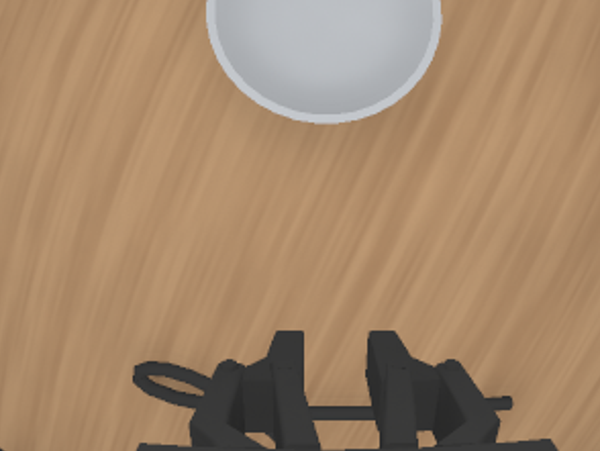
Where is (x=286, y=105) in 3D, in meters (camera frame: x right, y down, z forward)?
(-0.005, -0.042, 0.173)

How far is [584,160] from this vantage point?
19.0 cm

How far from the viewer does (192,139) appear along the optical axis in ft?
0.625

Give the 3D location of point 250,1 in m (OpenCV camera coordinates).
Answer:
(-0.018, -0.083, 0.175)

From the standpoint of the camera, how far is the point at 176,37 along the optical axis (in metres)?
0.183

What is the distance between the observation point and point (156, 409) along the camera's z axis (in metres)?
0.212

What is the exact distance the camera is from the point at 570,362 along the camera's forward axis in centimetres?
20.7

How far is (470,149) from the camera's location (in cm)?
19.1

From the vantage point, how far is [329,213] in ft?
0.642

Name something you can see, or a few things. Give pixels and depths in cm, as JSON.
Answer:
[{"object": "bowl", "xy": [323, 13], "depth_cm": 17.8}]

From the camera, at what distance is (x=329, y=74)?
0.182 meters
